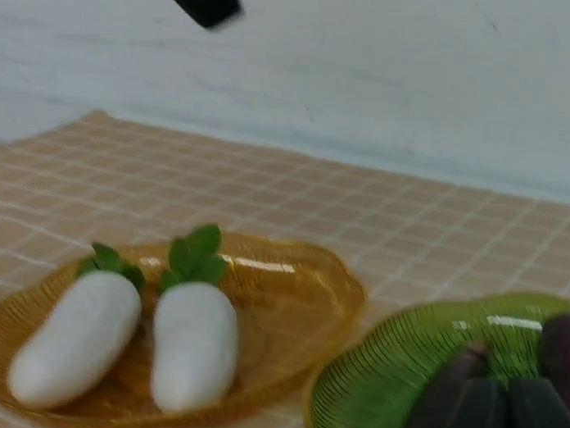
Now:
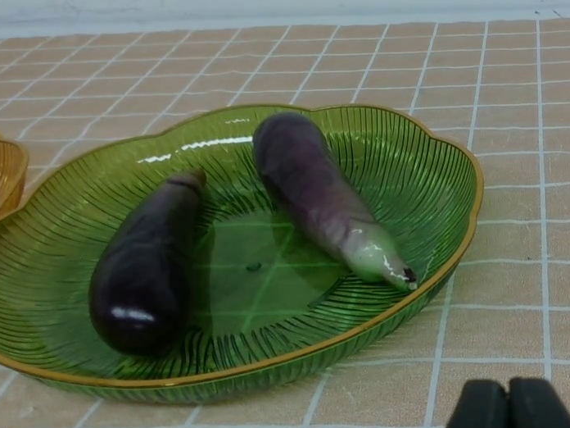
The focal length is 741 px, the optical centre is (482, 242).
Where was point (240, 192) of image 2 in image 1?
[515, 365]
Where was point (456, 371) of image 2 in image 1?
out of view
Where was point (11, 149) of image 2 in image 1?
[353, 284]
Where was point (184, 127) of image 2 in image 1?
[489, 302]
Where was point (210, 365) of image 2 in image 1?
out of view
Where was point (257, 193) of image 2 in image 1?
[529, 370]
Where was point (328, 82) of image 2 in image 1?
out of view
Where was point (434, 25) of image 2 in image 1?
out of view
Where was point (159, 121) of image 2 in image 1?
[458, 276]
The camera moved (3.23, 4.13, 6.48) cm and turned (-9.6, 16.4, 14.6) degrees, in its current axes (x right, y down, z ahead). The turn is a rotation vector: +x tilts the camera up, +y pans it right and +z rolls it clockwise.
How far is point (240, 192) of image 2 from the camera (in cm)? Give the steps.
In image 1: (515, 365)
Lens distortion: small
Corrected for the turn = (515, 365) rotated by (9.6, -16.4, -14.6) degrees = (317, 257)
Disparity in x = 317 − 240 = 77 px
Pixels from centre = 317 − 482 = -165 px
Depth = (focal length × move right − pixels from centre × move ahead) ÷ disparity = (741 × 3.23 − (-165) × 6.48) ÷ 77 = (2393.43 − (-1069.2)) ÷ 77 = 3462.63 ÷ 77 = 45.0 cm
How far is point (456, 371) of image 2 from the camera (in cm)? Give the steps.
In image 1: out of view, so can't triangulate
Estimated depth ≈ 32.5 cm
